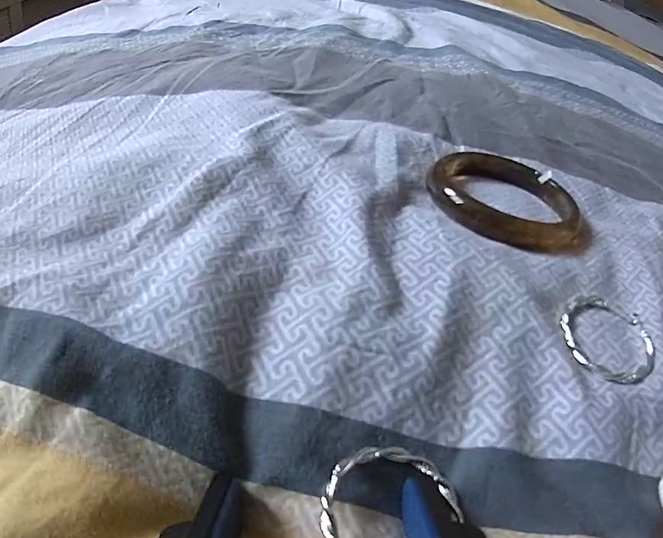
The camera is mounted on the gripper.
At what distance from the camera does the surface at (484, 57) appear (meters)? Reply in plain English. The camera is separated from the surface at (484, 57) by 0.455 m.
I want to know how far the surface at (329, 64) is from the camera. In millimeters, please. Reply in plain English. From the lens, the surface at (329, 64) is about 343 mm away.
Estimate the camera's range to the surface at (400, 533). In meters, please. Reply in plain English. The distance between the lens and the surface at (400, 533) is 0.093 m.
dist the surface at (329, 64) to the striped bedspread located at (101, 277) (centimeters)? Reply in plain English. The 3D distance between the surface at (329, 64) and the striped bedspread located at (101, 277) comes to 27.0 cm.
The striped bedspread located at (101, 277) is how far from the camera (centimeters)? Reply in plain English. The z-distance from the camera to the striped bedspread located at (101, 277) is 14.1 cm.
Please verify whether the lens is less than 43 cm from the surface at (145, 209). Yes
